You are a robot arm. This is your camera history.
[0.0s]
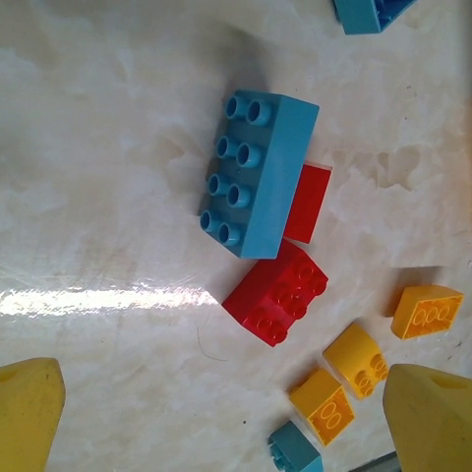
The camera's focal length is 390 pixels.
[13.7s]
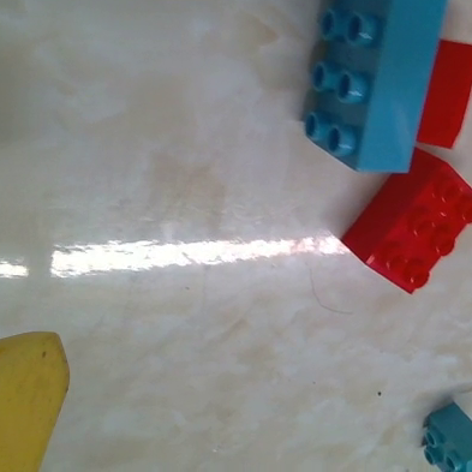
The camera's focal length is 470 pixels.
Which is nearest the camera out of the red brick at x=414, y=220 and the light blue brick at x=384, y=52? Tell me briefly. Closer: the light blue brick
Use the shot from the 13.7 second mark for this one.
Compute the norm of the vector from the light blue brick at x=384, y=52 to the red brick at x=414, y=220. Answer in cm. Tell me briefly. They're about 6.8 cm apart.
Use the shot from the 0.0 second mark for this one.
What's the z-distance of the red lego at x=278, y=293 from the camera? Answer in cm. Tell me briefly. Roughly 19.0 cm from the viewpoint.
